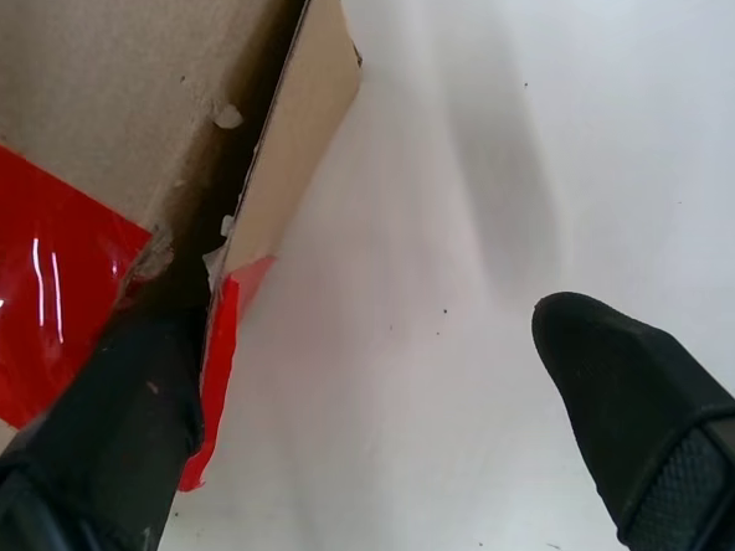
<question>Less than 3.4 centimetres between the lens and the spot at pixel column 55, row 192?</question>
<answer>No</answer>
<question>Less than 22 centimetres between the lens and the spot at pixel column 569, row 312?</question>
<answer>Yes</answer>
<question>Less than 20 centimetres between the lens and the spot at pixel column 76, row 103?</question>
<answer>Yes</answer>
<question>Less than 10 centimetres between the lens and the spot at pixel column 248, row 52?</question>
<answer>Yes</answer>
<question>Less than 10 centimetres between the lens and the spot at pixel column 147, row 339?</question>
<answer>Yes</answer>
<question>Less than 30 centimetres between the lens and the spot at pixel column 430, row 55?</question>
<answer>Yes</answer>
